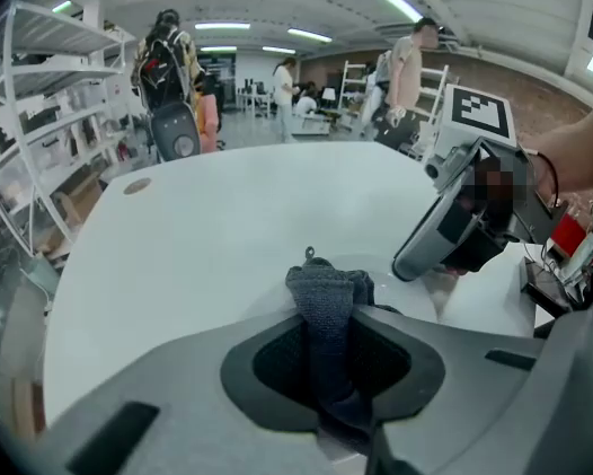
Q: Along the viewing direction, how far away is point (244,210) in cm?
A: 22.9 centimetres
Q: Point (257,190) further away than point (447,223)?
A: yes
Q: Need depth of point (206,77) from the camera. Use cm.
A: 156.0 centimetres
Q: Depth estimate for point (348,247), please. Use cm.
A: 19.5 centimetres
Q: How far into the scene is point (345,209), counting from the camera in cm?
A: 24.7 centimetres
